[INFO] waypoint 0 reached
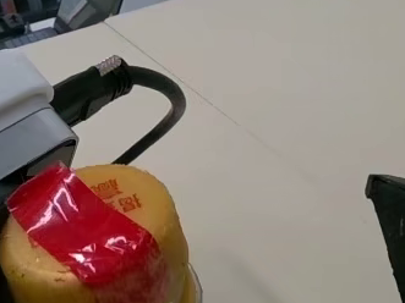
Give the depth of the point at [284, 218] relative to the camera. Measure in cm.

32.8 cm

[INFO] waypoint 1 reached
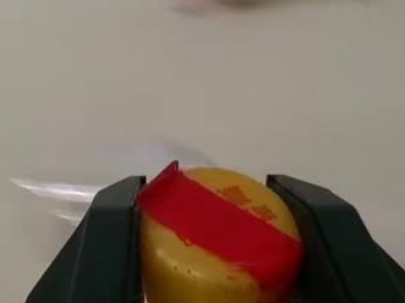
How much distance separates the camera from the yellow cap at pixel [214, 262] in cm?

7.1 cm

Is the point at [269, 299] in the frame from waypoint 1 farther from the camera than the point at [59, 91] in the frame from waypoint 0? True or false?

false

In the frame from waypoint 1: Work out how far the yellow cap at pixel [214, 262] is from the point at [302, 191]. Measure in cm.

2.3 cm

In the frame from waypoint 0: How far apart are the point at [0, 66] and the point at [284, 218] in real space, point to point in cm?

24.8 cm

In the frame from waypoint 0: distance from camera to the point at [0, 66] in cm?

11.1 cm

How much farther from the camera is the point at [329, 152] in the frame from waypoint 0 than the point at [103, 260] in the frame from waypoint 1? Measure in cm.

31.9 cm

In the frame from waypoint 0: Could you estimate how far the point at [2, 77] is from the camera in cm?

10.9 cm

